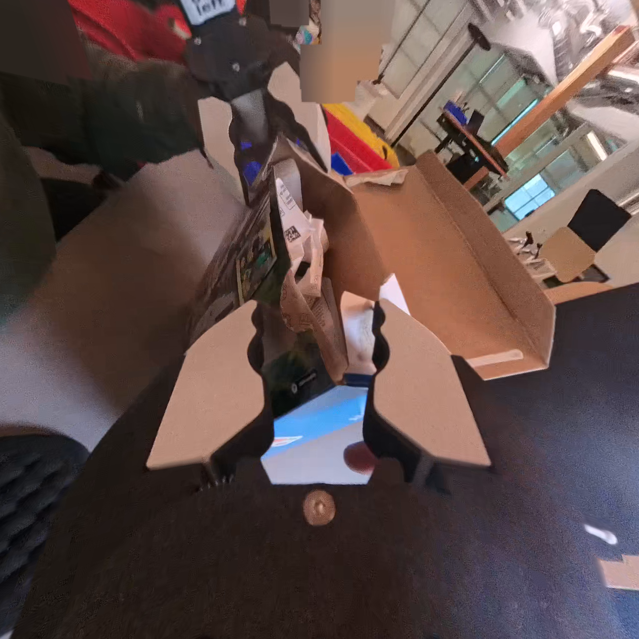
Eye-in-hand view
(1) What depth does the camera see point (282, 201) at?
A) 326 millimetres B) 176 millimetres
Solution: B
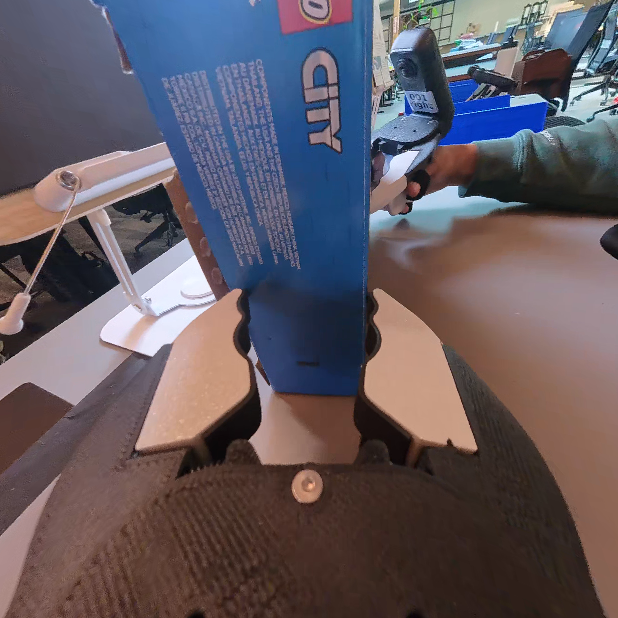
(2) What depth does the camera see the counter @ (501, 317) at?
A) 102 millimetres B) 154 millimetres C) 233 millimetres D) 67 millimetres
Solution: C
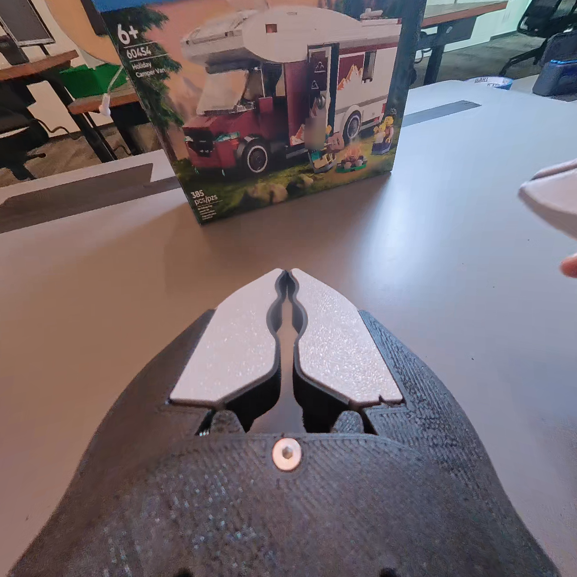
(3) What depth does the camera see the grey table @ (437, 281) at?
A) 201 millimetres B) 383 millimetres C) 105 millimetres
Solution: A
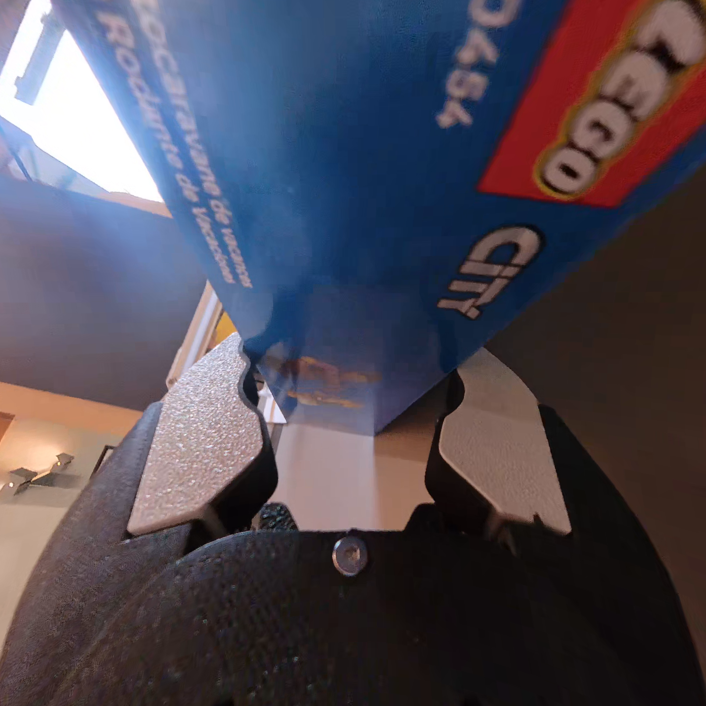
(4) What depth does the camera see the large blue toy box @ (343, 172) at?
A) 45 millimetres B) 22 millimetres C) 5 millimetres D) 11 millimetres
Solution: A
